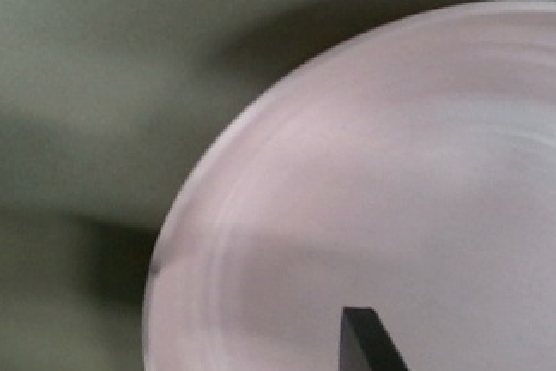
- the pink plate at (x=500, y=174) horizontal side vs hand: right
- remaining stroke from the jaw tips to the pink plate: 3.8 cm
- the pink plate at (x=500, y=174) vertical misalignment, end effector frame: 3.4 cm up
